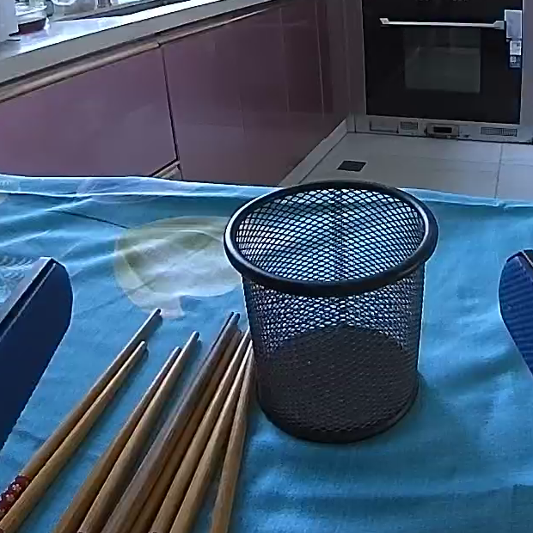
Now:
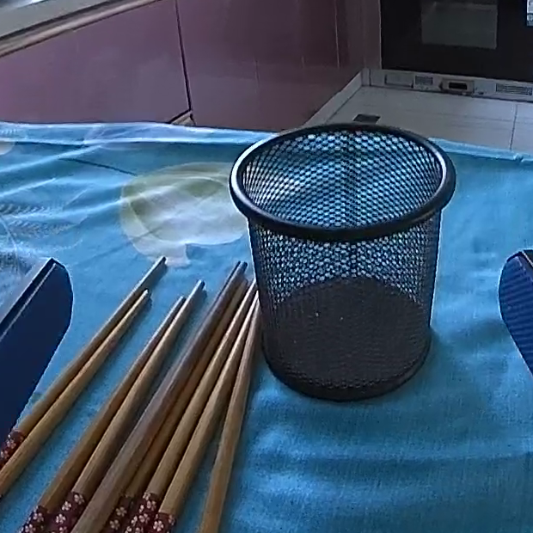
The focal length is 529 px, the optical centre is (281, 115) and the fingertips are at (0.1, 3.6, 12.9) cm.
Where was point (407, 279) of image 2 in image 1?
[395, 327]
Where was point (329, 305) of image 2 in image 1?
[321, 354]
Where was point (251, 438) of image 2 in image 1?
[249, 480]
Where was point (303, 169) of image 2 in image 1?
[293, 226]
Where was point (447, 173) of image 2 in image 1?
[430, 228]
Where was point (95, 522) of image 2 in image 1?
out of view
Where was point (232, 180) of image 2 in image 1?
[225, 237]
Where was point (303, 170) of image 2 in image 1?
[293, 226]
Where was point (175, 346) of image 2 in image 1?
[173, 395]
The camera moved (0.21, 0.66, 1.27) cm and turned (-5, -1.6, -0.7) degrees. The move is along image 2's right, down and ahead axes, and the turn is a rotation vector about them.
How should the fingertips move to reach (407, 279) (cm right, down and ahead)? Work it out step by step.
Match in image 1: (395, 327)
Lens distortion: too large to triangulate
Depth: about 19.9 cm
Right of the camera: about 5.0 cm
Down from the camera: about 6.5 cm
From the fingertips = (right, down, depth) - fingertips = (5.0, 6.5, 19.9) - (0.1, 3.6, 12.9) = (4.9, 2.9, 7.0) cm
If I closed now, would that point be between the fingertips? no
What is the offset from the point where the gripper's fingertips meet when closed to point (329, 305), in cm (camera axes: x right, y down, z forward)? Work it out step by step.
Match in image 1: (321, 354)
Lens distortion: too large to triangulate
Depth: about 19.5 cm
Right of the camera: about 1.9 cm
Down from the camera: about 7.4 cm
From the fingertips = (right, down, depth) - fingertips = (1.9, 7.4, 19.5) - (0.1, 3.6, 12.9) = (1.8, 3.8, 6.6) cm
If I closed now, would that point be between the fingertips? no
